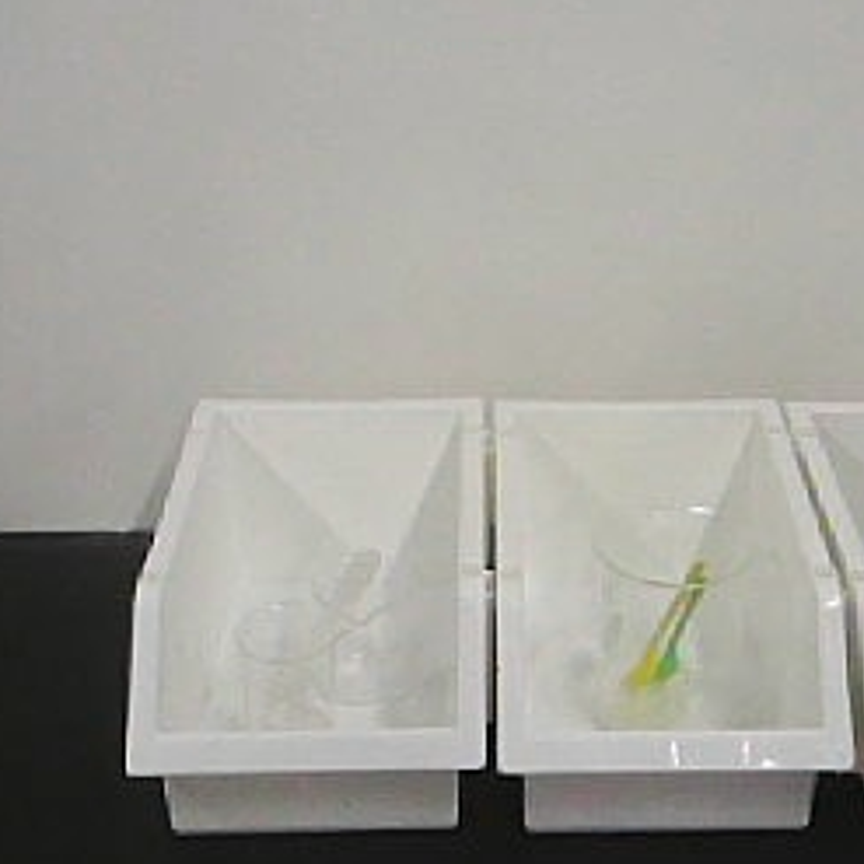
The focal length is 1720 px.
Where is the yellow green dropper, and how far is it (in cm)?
(659, 666), 85.9 cm
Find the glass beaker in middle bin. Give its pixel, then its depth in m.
(655, 582), 0.938 m
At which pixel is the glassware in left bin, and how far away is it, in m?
(292, 662), 0.884 m
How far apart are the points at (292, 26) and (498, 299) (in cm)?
18.8
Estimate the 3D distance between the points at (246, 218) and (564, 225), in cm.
17.4
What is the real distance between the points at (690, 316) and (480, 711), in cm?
30.8
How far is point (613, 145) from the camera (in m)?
0.933
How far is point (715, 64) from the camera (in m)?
0.910
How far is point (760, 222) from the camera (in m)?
0.947
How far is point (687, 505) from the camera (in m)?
0.938
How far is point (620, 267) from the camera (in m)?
0.960
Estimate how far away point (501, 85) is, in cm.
91.8
